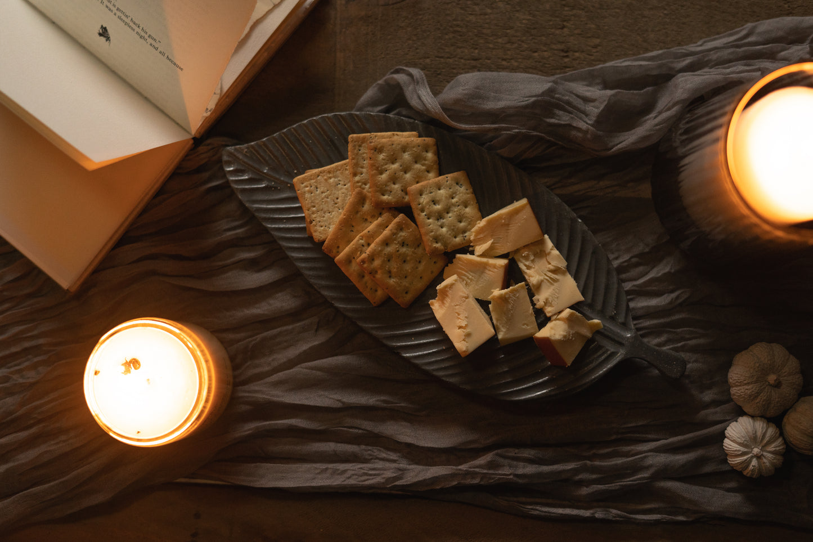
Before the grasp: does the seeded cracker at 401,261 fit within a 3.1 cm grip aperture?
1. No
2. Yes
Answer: 1
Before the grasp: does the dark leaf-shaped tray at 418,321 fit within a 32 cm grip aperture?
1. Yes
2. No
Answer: 1
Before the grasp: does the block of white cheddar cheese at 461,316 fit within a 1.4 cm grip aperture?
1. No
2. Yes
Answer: 1
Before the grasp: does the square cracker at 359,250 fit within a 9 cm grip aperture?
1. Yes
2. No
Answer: 1
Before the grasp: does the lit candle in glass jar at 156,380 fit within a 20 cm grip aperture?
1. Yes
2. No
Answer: 1
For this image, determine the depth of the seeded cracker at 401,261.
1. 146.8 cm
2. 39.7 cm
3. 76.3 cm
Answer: 2
